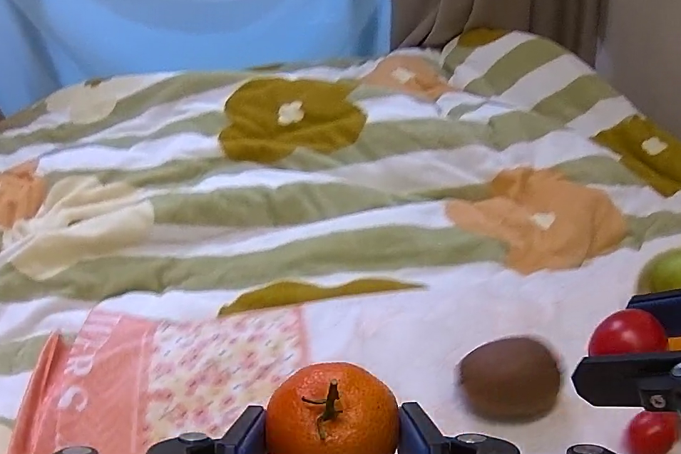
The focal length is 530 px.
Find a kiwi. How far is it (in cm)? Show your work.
Position in the image: (511, 380)
Edge pixels: (510, 337), (510, 420)
Size in the image = 420 - 337 = 83 px
Actual size ≈ 4.9 cm
Distance from the camera = focal length · actual size / size in the image = 530 · 4.9 / 83 = 31.3 cm
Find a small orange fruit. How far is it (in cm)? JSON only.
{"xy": [333, 419], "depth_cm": 13.5}
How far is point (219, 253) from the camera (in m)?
0.728
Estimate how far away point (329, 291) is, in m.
0.653
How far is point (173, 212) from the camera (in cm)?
75.0
